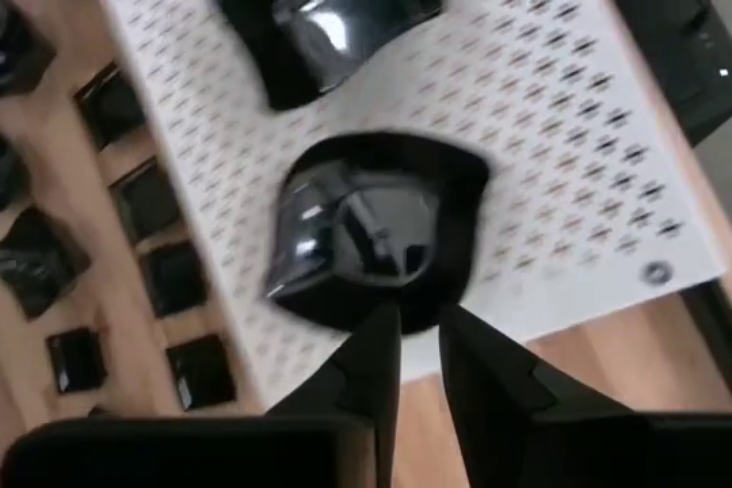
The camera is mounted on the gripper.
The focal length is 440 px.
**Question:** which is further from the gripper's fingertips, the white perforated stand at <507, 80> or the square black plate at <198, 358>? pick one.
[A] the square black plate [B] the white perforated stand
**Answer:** A

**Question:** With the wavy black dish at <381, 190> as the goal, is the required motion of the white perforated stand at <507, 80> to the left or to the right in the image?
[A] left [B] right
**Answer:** A

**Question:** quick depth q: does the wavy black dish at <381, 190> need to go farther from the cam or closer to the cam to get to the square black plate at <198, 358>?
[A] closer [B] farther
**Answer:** B

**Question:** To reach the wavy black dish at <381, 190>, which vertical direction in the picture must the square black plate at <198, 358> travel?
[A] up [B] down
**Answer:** A

